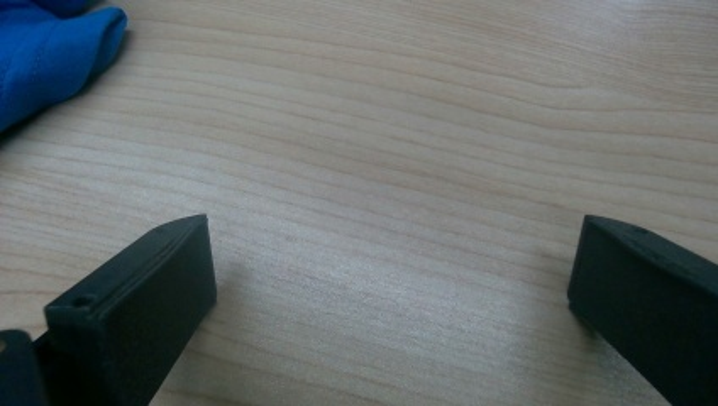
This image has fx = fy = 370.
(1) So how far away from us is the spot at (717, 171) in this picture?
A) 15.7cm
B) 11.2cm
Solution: B) 11.2cm
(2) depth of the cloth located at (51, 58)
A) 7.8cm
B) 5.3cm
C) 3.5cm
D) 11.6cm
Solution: D) 11.6cm
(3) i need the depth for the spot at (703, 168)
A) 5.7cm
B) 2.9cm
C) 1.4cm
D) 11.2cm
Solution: D) 11.2cm
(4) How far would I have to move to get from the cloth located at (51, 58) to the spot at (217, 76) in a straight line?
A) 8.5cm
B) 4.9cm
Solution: B) 4.9cm
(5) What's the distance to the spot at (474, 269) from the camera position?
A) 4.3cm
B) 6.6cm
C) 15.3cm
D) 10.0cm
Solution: D) 10.0cm
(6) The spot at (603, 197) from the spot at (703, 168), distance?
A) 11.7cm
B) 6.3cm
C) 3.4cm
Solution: C) 3.4cm
